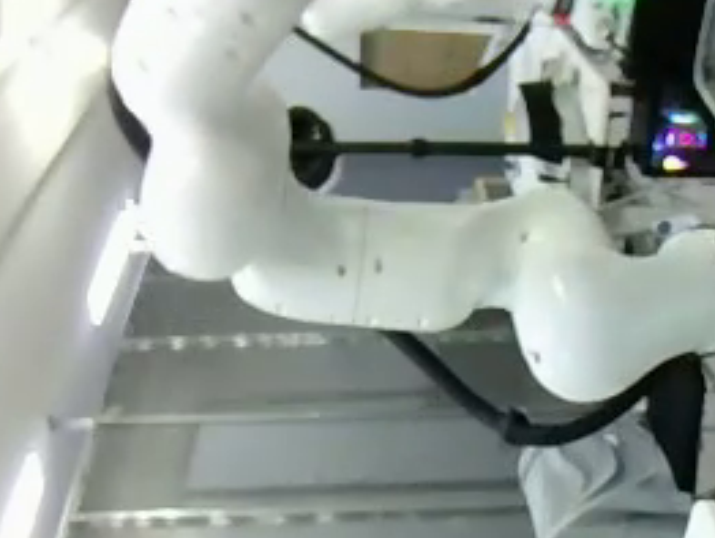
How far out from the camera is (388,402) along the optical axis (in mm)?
4164

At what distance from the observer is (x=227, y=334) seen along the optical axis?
4606mm

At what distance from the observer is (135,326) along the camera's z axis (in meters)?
4.64

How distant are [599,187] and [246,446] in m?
2.35

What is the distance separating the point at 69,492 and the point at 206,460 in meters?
0.56

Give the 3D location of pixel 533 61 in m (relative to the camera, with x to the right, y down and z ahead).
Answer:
(0.396, -0.489, 2.274)

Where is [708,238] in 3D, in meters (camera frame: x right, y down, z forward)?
(0.315, -0.032, 0.866)

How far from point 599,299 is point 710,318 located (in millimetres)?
113

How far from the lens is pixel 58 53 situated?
3.97 metres

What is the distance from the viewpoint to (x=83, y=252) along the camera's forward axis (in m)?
4.46

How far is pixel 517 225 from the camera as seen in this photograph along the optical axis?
2.809ft

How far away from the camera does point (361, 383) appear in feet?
14.15

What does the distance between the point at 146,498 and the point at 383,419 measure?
3.375ft

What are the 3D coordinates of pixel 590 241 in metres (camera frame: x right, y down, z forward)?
(0.199, -0.026, 0.844)

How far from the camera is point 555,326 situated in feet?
2.74

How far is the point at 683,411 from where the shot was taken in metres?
2.52
